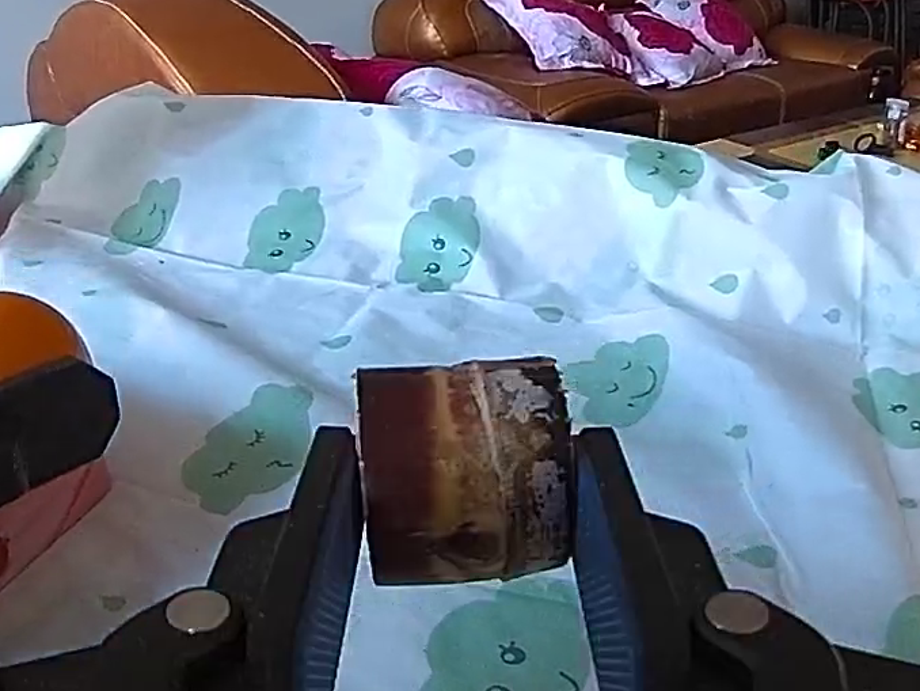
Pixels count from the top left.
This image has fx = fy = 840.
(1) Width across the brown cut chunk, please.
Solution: about 28 mm
